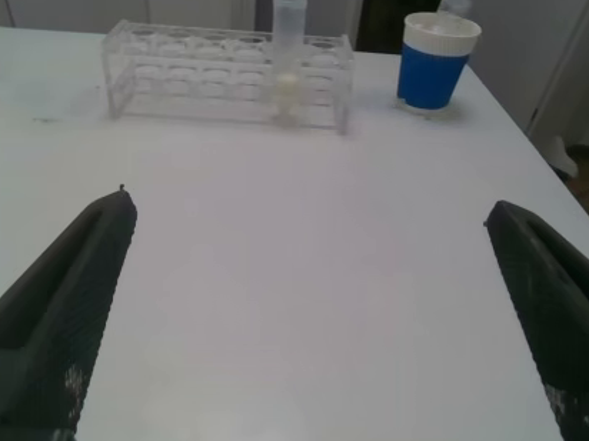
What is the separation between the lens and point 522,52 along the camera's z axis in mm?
1505

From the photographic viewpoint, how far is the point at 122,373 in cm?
24.5

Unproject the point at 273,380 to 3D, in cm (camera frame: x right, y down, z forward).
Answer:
(-1.1, 8.7, 25.1)

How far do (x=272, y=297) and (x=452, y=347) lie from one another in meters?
0.113

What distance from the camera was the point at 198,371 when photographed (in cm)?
25.0

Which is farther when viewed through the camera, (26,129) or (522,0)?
(522,0)

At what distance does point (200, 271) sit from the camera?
0.308 metres

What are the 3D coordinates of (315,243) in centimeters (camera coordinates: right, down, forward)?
(1.5, 1.7, 34.2)

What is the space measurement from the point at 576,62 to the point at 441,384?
1.621 m

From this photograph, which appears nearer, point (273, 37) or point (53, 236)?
point (53, 236)

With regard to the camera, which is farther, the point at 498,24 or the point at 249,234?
the point at 498,24

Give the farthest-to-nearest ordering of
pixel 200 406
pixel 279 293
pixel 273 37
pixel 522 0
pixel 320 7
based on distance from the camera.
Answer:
pixel 522 0
pixel 320 7
pixel 273 37
pixel 279 293
pixel 200 406

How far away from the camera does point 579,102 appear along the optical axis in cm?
171.1

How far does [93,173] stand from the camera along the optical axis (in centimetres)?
38.6

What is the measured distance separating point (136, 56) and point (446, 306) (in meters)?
0.360

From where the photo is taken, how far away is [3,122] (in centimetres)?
43.9

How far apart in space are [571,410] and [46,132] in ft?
1.528

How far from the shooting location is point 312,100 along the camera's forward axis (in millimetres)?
505

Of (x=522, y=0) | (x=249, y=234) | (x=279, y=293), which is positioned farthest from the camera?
(x=522, y=0)

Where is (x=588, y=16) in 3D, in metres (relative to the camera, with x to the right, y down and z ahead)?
(0.851, -0.593, 1.390)

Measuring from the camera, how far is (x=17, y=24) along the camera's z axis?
1.317m

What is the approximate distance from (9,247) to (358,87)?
42.0cm

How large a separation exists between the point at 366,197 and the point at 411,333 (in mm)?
139
